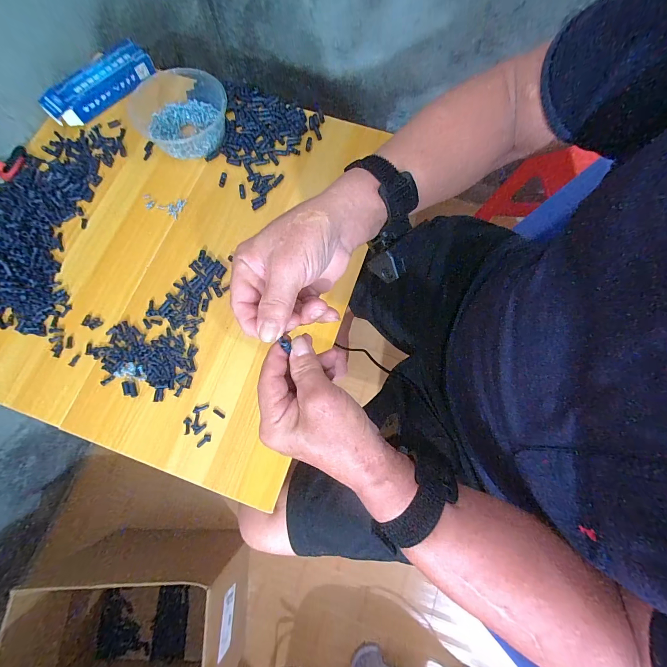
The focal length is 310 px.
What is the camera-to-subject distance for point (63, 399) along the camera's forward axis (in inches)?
15.69

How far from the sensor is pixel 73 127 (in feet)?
1.61

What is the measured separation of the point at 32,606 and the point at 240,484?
73.4 cm

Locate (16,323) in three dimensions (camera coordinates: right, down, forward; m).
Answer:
(-0.437, -0.014, 0.424)

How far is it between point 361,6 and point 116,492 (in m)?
1.30

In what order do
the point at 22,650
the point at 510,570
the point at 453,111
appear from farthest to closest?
1. the point at 22,650
2. the point at 453,111
3. the point at 510,570

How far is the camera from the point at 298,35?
717 mm

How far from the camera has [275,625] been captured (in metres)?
0.77

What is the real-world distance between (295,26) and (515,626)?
1.04 m

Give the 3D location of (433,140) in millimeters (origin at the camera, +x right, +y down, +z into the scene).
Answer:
(84, -163, 260)

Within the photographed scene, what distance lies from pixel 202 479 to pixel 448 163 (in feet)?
1.43

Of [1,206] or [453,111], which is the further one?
[1,206]

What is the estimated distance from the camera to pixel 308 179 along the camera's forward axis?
490 mm

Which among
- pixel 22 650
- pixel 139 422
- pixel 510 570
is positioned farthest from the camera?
pixel 22 650

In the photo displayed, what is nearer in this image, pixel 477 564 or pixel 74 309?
pixel 477 564

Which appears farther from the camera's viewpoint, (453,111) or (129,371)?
(129,371)

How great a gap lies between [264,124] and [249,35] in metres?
0.46

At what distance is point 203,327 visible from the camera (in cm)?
42.7

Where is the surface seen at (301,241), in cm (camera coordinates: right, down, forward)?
(-2.3, -6.6, 22.0)

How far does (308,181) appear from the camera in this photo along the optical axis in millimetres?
489

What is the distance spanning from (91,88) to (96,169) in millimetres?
127

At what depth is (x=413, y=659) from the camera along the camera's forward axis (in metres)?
0.76

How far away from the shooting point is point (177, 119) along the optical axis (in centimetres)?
49.7
